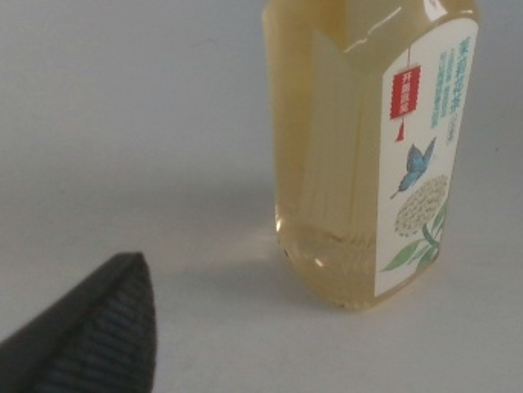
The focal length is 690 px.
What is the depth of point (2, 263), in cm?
30.2
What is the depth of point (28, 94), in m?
0.399
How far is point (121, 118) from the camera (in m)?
0.384
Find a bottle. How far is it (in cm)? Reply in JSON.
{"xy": [369, 12], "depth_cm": 19.9}
